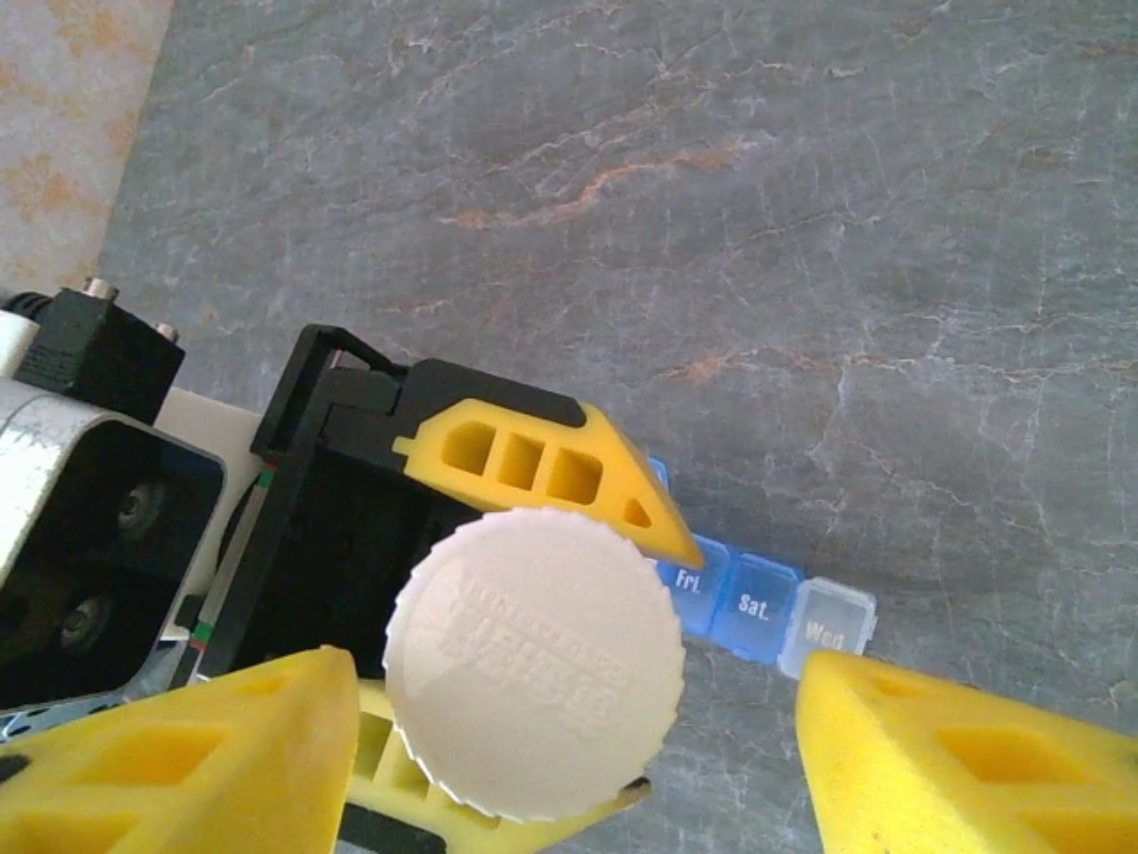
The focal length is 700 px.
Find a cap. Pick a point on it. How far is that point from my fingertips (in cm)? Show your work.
Where the fingertips would meet: at (579, 682), depth ≈ 9.3 cm
Cap: at (536, 653), depth ≈ 9.1 cm
Ahead = object depth − fingertip depth = 9.1 − 9.3 = -0.2 cm
Right of the fingertips ≈ -0.6 cm
Down from the fingertips ≈ -0.5 cm
Straight-line distance = √(ahead² + right² + down²) = √((-0.2)² + (-0.6)² + (-0.5)²) = 0.8 cm
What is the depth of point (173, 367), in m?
0.122
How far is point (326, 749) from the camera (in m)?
0.082
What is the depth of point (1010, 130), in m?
0.269
